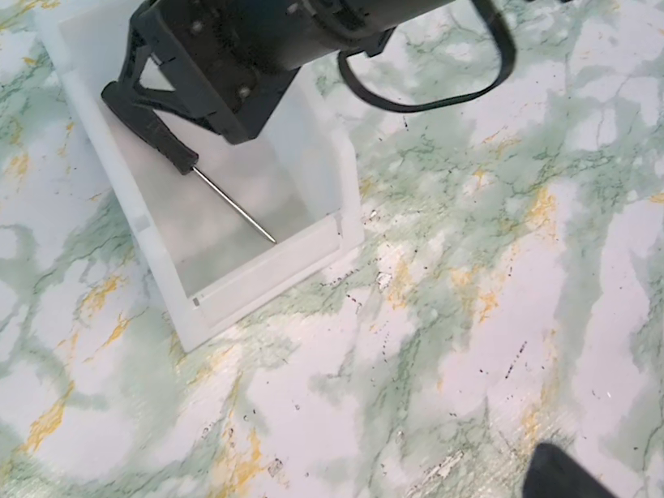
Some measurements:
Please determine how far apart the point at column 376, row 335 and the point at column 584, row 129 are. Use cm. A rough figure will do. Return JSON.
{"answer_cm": 23}
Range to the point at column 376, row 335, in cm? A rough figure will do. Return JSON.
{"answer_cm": 35}
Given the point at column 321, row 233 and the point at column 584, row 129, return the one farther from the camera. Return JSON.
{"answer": "point at column 584, row 129"}
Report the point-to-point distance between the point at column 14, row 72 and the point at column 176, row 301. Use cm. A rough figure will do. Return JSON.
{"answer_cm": 19}
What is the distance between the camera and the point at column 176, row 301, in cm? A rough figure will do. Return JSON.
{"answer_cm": 27}
